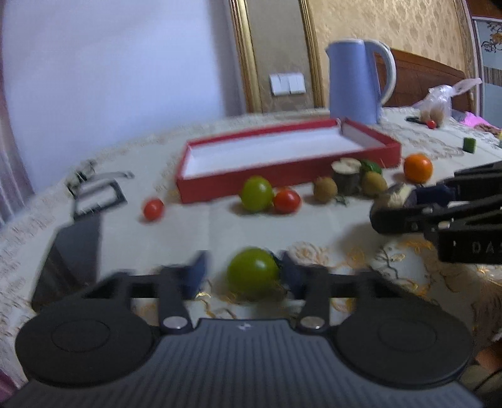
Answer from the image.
[request] To stretch a string straight from the camera to one object, which needs the shorter string, the small orange fruit at (x=417, y=167) or the blue kettle at (x=356, y=97)?
[reply] the small orange fruit
[request] In image pixels, stepping by dx = x of the green tomato at (x=257, y=194) minus x of the small orange fruit at (x=417, y=167) moves you which way, left or right?
[reply] left
[request] Should someone behind the camera, looking the same way, grab the blue kettle at (x=356, y=97) with their left or right hand to avoid reaching across their body?
[reply] right
[request] If a scanner swept across the photo starting from its right edge, which would it reach first, the green tomato at (x=257, y=194) or the blue kettle at (x=356, y=97)?
[reply] the blue kettle
[request] Adding atmospheric haze in post, where far objects fade toward gray, which of the blue kettle at (x=356, y=97) or the green tomato at (x=257, y=194) would keep more of its original color?
[reply] the green tomato
